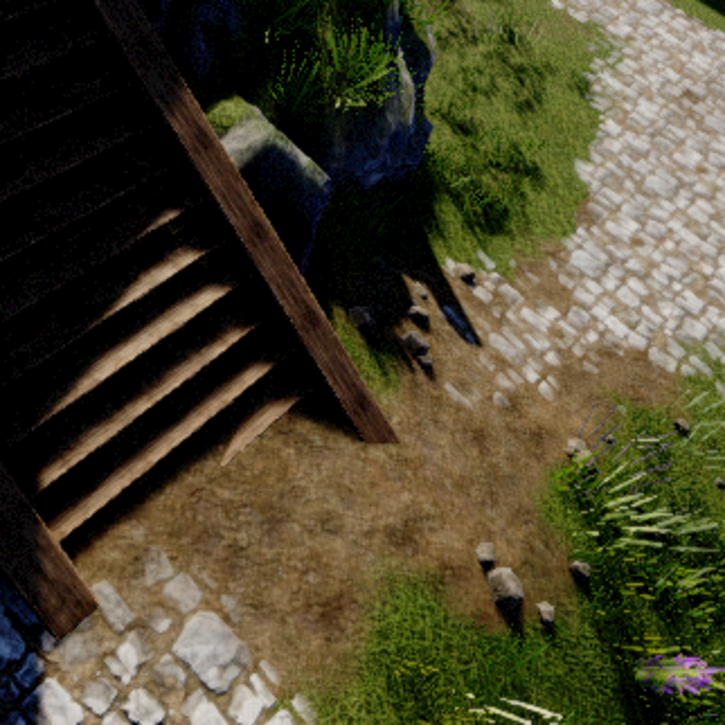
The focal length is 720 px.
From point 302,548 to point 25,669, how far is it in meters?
2.20

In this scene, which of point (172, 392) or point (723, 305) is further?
point (723, 305)

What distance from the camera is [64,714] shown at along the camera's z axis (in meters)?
4.52

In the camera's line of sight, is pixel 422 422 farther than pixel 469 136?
No

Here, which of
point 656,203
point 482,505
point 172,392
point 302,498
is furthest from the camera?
point 656,203

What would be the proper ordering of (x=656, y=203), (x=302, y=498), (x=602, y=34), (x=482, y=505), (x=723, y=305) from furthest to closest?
(x=602, y=34), (x=656, y=203), (x=723, y=305), (x=482, y=505), (x=302, y=498)

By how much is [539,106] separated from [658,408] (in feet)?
20.1

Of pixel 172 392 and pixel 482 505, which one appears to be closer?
pixel 172 392

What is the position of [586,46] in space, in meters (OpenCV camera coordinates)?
(4.33, -6.40, 15.19)

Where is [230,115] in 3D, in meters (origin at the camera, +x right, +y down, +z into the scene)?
(-1.30, -2.38, 6.72)

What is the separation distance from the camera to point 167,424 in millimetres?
5670

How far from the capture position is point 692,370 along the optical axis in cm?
1097

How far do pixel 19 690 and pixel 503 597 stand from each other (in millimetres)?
4009

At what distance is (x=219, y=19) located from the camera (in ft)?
23.7

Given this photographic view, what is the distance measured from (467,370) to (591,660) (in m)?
3.11

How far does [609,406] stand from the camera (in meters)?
10.0

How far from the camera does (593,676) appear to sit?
728 cm

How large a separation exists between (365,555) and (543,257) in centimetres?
670

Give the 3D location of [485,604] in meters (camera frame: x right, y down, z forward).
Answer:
(0.97, 2.05, 6.55)

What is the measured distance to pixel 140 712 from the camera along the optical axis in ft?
15.4

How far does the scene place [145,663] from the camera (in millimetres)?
4867

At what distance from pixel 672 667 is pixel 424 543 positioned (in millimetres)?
2821

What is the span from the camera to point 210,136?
5981mm
